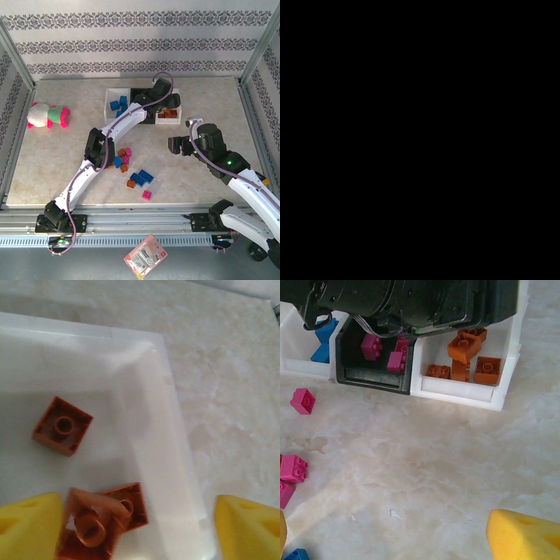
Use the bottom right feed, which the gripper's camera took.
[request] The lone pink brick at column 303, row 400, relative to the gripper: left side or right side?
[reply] Left.
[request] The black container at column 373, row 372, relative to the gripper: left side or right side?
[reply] Left.
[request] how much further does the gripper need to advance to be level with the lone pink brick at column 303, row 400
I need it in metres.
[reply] 0.298 metres.
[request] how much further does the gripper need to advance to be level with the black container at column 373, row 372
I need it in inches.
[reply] 11.2 inches.
